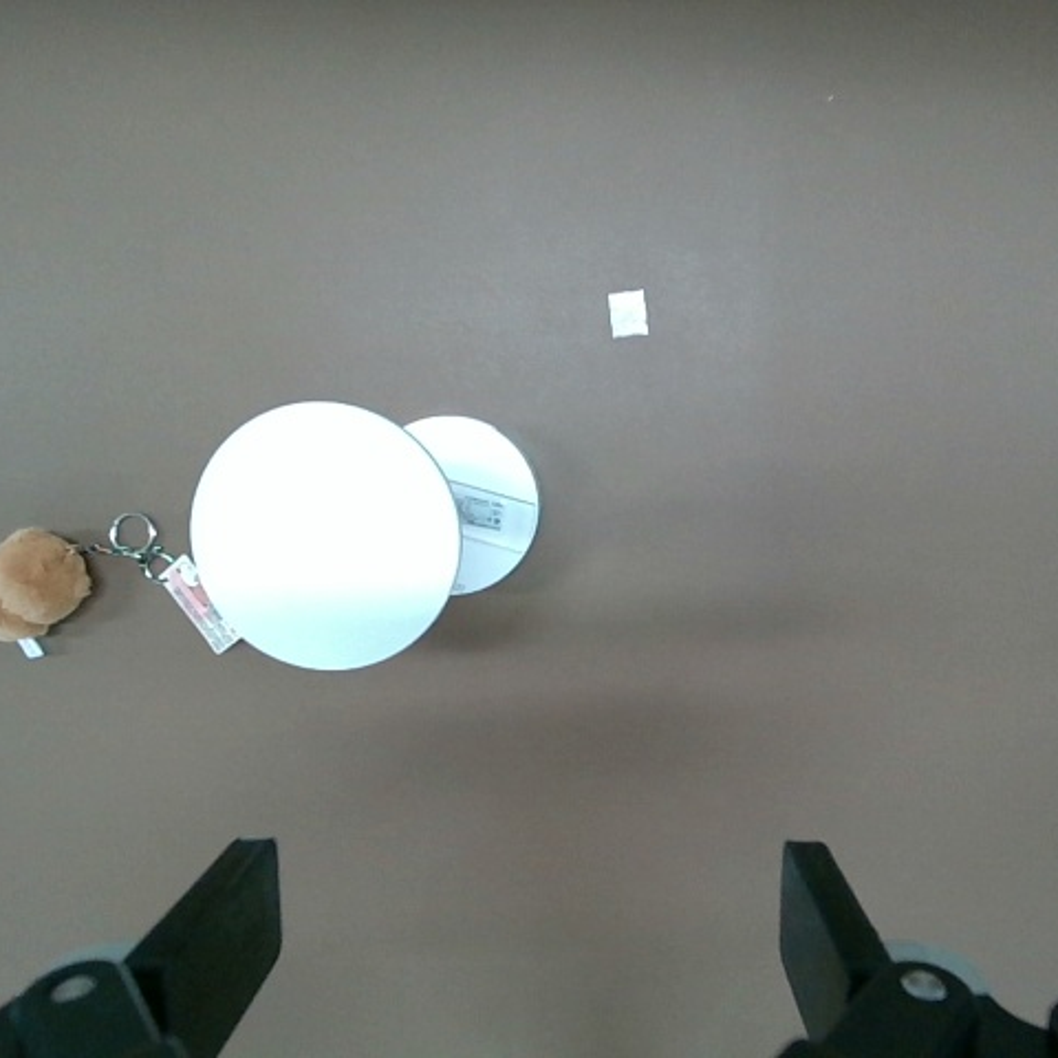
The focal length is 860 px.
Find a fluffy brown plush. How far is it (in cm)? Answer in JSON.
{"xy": [29, 585], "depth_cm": 55.7}
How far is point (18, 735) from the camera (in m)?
0.610
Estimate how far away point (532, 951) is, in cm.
63.7
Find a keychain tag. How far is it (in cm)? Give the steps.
Position in the image: (179, 578)
Endpoints: (172, 564), (227, 647)
Size in the image = sqrt((227 - 172)^2 + (647 - 564)^2) = 100 px
Actual size ≈ 6.9 cm
Distance = focal length * actual size / size in the image = 860 * 6.9 / 100 = 59.3 cm
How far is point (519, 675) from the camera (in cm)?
61.0
